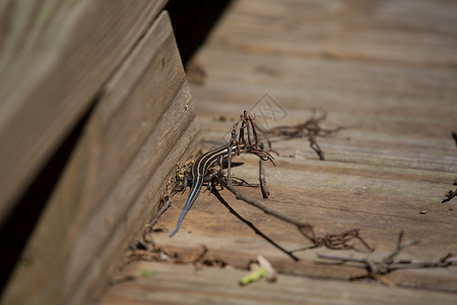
Q1. Before I do anything, I need to know how wide the skink lizard is. Measure in cm. Leave out the unit.
A1. 1.1

Q2. Q: distance between the skink lizard @ (201, 175) and the small stick @ (267, 210) in cm? Leave out the unit.
A2. 7.2

Q3. What does the small stick @ (267, 210) measure across in cm? Leave out the unit.
A3. 0.3

